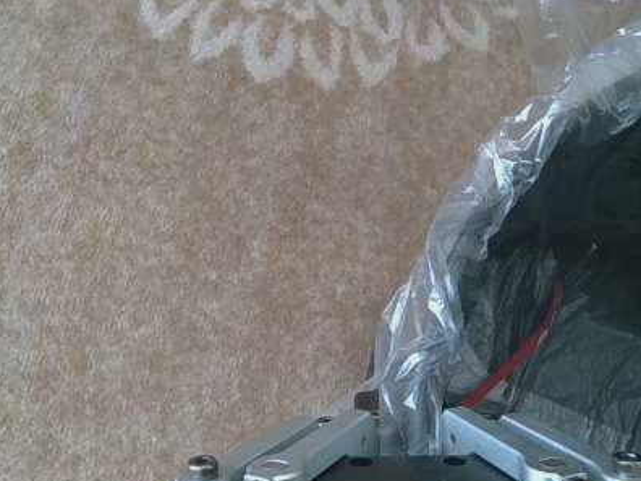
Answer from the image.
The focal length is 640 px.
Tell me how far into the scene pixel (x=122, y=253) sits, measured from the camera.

approximately 44 cm

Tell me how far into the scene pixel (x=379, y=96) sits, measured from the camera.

approximately 50 cm

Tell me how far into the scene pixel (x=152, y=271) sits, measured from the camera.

approximately 44 cm

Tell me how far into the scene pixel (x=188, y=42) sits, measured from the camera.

approximately 49 cm

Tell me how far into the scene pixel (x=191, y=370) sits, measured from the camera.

approximately 43 cm

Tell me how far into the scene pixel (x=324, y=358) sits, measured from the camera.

approximately 44 cm

